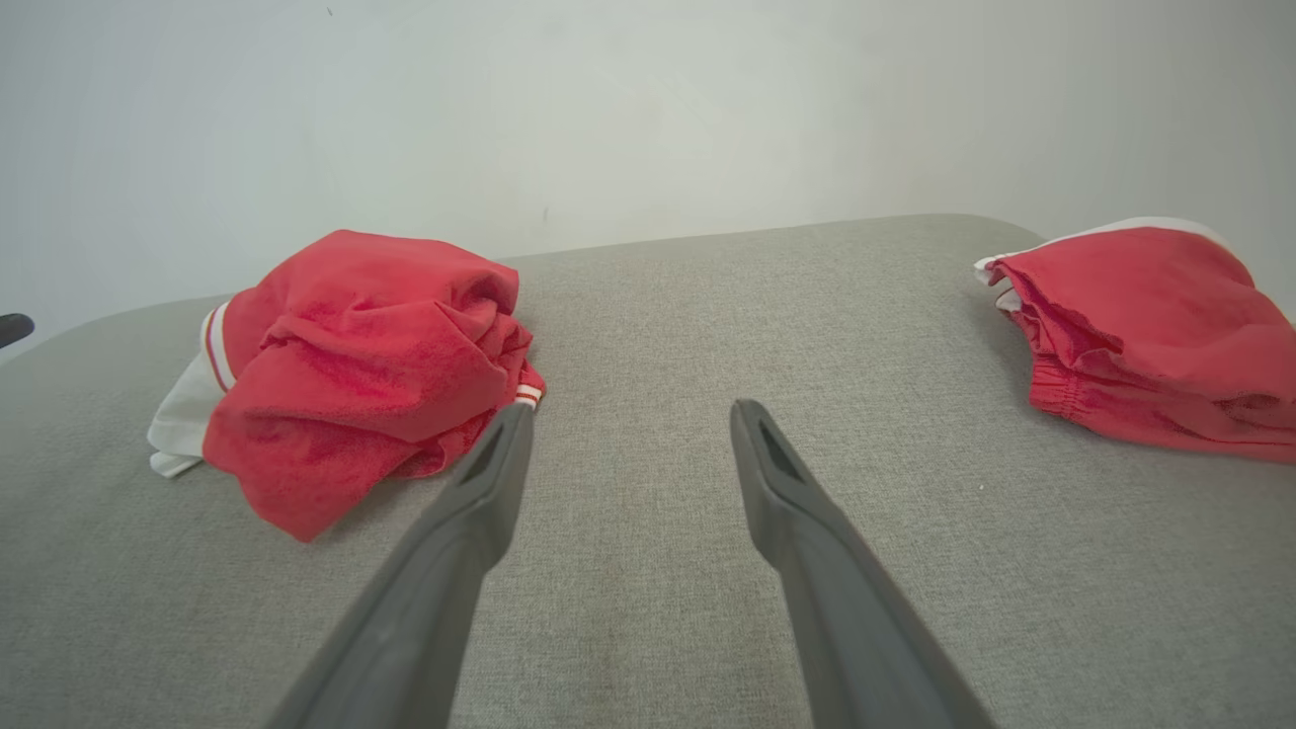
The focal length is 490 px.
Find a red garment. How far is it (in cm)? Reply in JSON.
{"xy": [367, 352], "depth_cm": 19.2}
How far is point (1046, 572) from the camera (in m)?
0.176
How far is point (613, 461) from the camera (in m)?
0.233
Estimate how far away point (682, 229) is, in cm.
63.5
